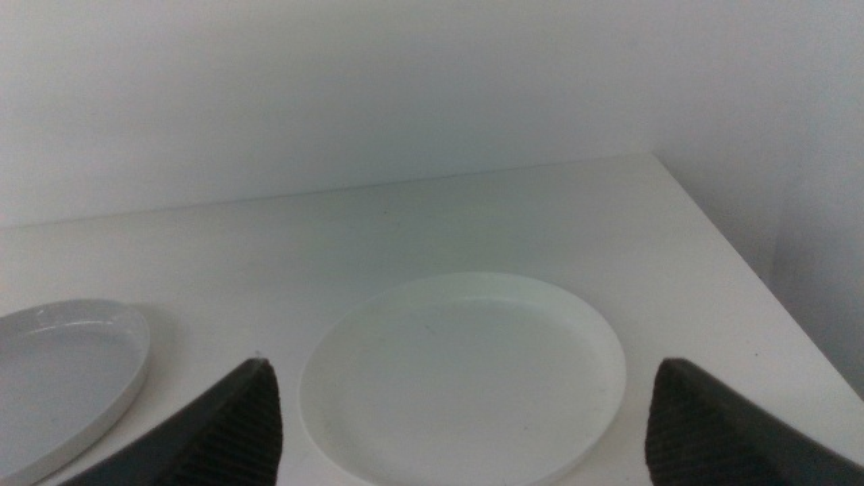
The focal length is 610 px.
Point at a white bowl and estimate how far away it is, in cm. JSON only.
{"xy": [465, 375], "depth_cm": 36.5}
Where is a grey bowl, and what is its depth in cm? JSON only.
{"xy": [61, 371], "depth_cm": 41.8}
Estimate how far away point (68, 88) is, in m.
0.600
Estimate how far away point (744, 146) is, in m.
0.629
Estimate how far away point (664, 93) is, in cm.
60.2
